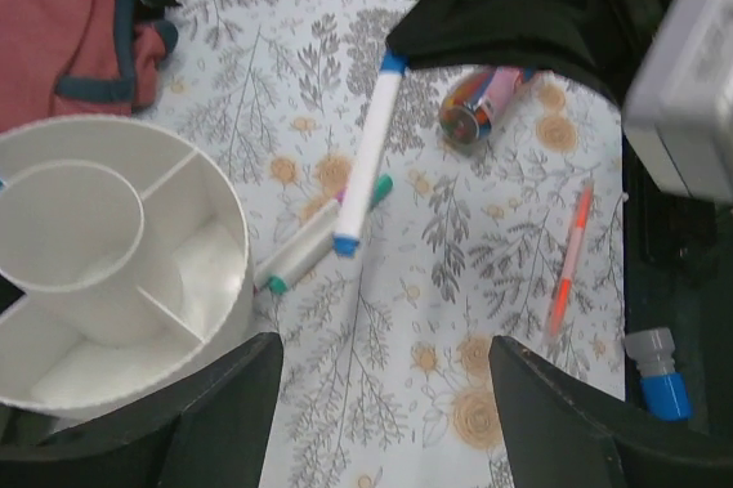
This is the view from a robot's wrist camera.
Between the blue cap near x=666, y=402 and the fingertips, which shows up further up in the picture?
The fingertips are further up in the picture.

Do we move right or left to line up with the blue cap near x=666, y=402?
Pretty sure it's right.

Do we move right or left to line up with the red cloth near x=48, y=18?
Pretty sure it's left.

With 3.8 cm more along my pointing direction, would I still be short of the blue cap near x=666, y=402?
yes

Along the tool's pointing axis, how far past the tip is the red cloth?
Approximately 29.1 cm.

